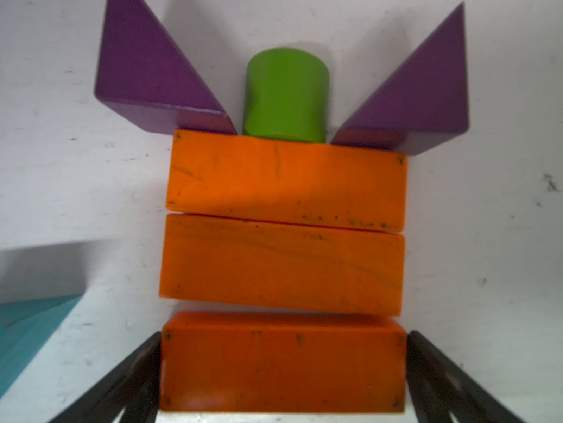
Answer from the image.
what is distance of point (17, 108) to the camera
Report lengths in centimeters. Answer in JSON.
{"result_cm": 10.2}
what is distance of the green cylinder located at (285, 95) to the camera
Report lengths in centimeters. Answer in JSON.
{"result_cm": 8.9}
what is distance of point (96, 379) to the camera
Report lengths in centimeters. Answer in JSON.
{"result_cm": 9.9}
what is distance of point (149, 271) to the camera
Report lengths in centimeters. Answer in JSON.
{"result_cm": 10.1}
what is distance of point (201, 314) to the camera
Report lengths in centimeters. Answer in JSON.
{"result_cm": 9.6}
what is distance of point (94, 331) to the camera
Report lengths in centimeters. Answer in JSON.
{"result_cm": 10.0}
